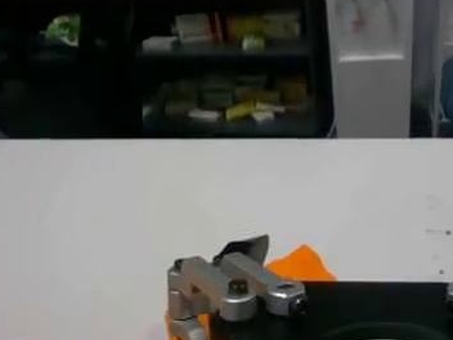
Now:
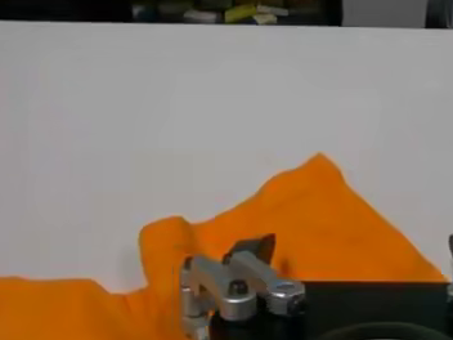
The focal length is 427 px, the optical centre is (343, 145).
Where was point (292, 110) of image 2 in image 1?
[282, 209]
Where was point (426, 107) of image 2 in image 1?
[388, 204]
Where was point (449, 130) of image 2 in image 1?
[406, 222]
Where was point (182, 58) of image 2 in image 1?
[193, 168]
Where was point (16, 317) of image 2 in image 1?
out of view
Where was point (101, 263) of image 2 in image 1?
[129, 338]
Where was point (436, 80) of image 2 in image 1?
[397, 181]
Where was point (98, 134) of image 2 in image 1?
[126, 233]
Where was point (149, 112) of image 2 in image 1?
[167, 214]
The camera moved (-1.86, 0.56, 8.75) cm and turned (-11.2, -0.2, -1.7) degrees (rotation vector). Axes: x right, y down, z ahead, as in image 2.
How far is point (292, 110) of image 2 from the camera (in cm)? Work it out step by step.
Match in image 1: (282, 209)
Lens distortion: small
With the camera's turn undone = (282, 209) rotated by (11.2, 0.2, 1.7) degrees = (283, 123)
Disparity in y = 123 − 110 = 13 px
Pixels from centre = 123 − 145 = -22 px
Depth = (focal length × move down − pixels from centre × move ahead) / disparity = (427 × 0.56 − (-22) × 8.75) / 13 = (239.12 − (-192.5)) / 13 = 431.62 / 13 = 33.2 cm
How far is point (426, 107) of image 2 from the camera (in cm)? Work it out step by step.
Match in image 1: (388, 204)
Lens distortion: small
With the camera's turn undone = (388, 204) rotated by (11.2, 0.2, 1.7) degrees = (389, 121)
Disparity in x = 389 − 426 = -37 px
Pixels from centre = 389 − 343 = 46 px
Depth = (focal length × move right − pixels from centre × move ahead) / disparity = (427 × (-1.86) − 46 × 8.75) / (-37) = (-794.22 − 402.5) / (-37) = -1196.72 / (-37) = 32.3 cm
